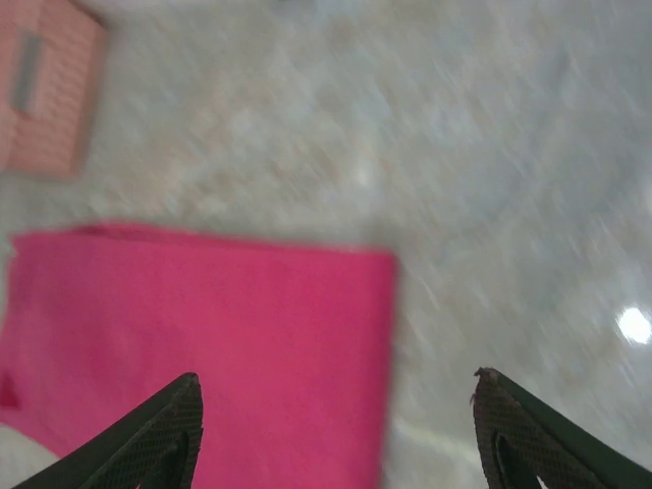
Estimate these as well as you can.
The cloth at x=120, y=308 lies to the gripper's left.
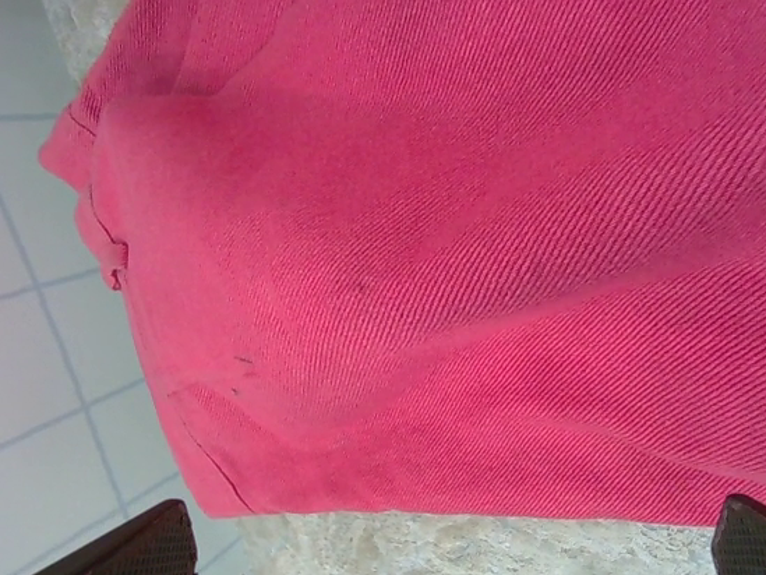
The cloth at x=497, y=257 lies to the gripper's right.
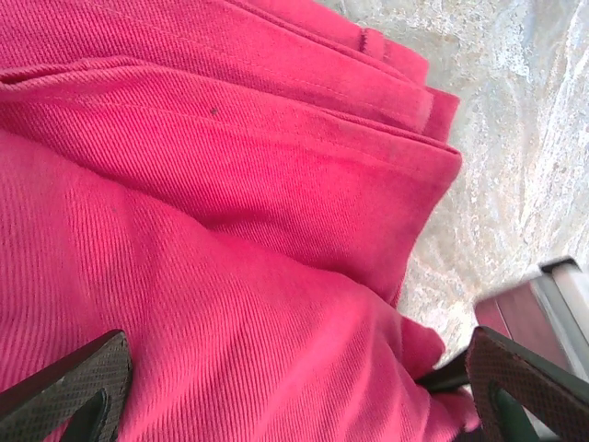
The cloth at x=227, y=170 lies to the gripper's left.
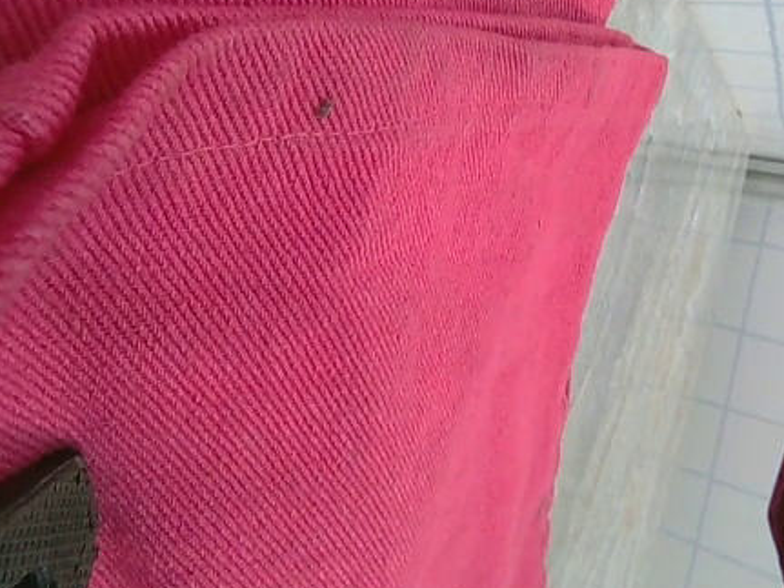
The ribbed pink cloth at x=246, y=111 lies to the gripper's left.
